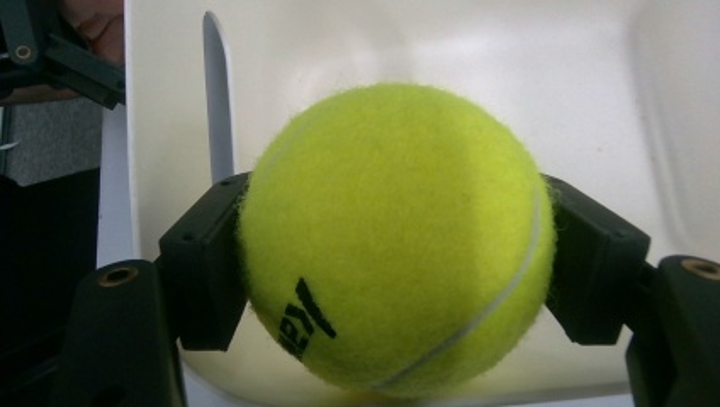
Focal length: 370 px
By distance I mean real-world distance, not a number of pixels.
Input: Report the point-to-point distance between the point at [427, 126] and the point at [209, 200]. No need to be exact.
Output: It's about 52 mm.
Input: Can you tell how far the ball at [394, 236] is from the camera? No need to be exact. Not visible? Then just say 'null'.
Output: The ball at [394, 236] sits about 65 mm away.
Input: between the point at [60, 150] and the point at [382, 373] which is further from camera
Output: The point at [60, 150] is farther.
